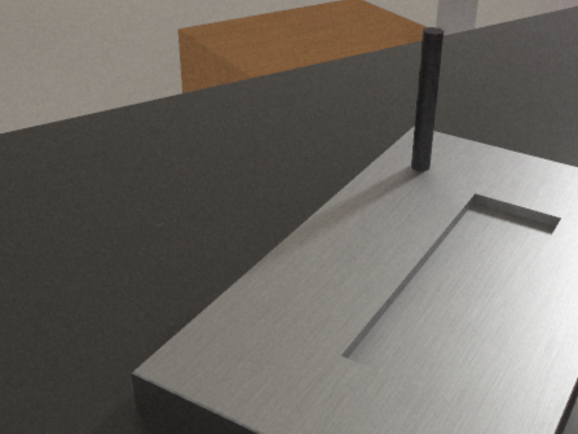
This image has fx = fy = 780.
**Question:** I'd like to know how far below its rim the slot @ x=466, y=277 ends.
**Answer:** 5 mm.

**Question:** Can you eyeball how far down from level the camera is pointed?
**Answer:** 32 deg.

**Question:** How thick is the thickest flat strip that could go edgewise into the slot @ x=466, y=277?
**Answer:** 38 mm.

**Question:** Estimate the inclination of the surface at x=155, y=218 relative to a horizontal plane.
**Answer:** 0 deg.

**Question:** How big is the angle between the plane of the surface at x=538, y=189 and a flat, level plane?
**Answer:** 0 deg.

